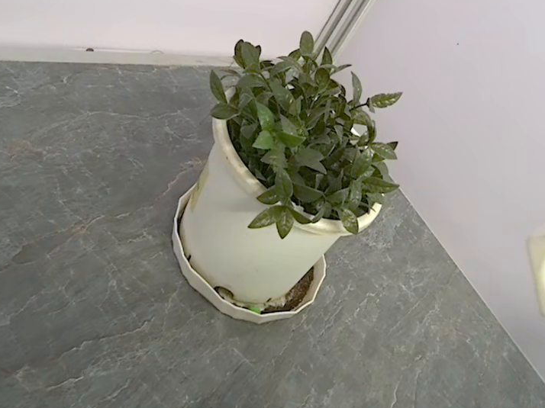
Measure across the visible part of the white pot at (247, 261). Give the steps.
True size ≈ 12.3 cm
Opposite edges: (196, 183), (302, 277)
Size in the image = sqrt((302 - 196)^2 + (277 - 183)^2) = 142 px
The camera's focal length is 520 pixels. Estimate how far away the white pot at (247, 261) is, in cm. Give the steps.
Distance from the camera = focal length * true size / size in the image = 520 * 12.3 / 142 = 45.0 cm
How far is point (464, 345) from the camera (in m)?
0.63
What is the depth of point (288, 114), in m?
0.39
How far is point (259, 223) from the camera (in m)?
0.35
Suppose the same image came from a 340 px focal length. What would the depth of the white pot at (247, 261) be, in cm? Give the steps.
Distance from the camera = focal length * true size / size in the image = 340 * 12.3 / 142 = 29.5 cm
